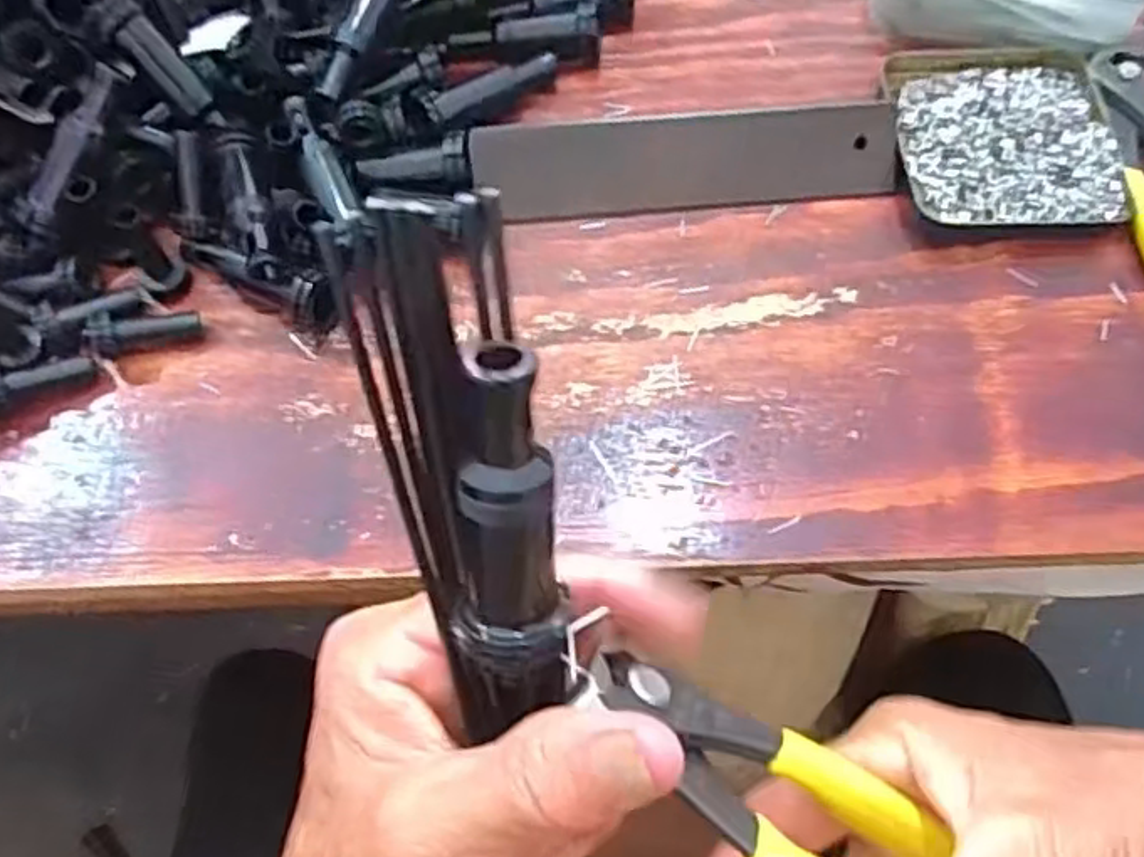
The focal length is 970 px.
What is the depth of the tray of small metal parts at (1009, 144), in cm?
42.1
